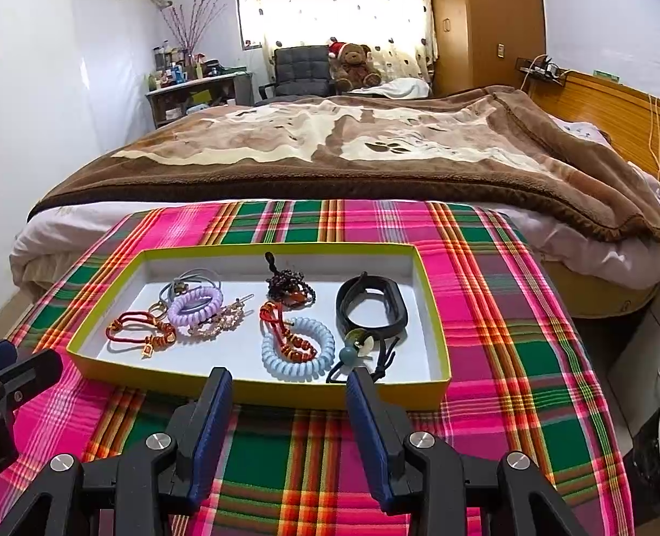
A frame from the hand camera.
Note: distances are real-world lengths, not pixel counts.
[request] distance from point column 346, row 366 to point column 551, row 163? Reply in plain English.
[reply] The direct distance between point column 346, row 366 and point column 551, row 163 works out to 96.1 cm.
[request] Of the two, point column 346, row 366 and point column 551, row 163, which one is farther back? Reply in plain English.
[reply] Of point column 346, row 366 and point column 551, row 163, the one farther from the camera is point column 551, row 163.
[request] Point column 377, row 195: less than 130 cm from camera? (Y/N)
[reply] Y
